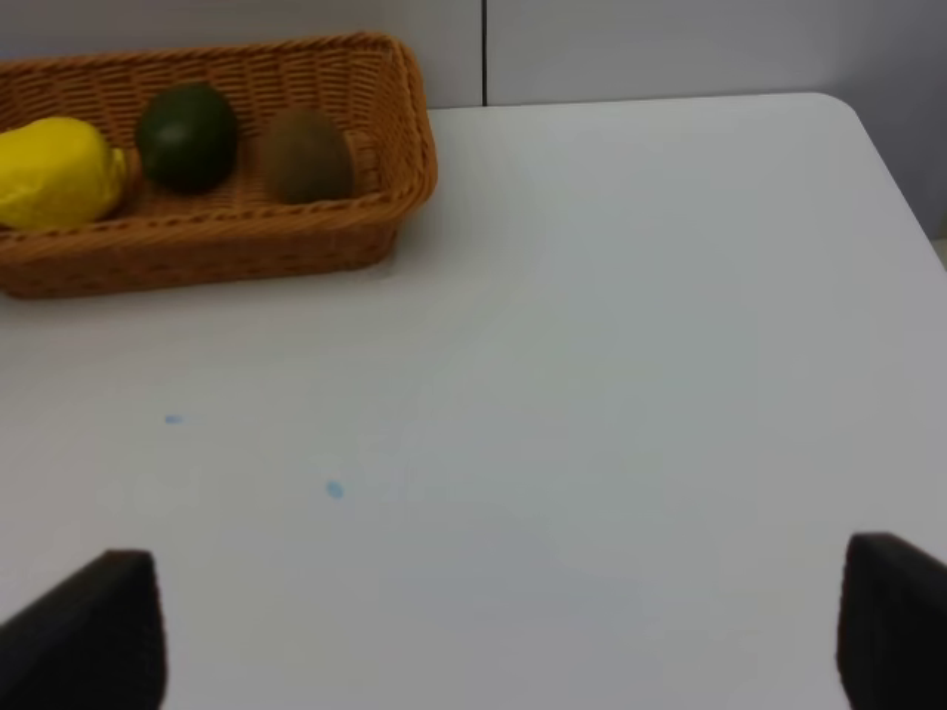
Input: Am I, at my fingertips, closer than 40 inches to the orange-tan basket at (225, 235)? (yes/no)
Output: yes
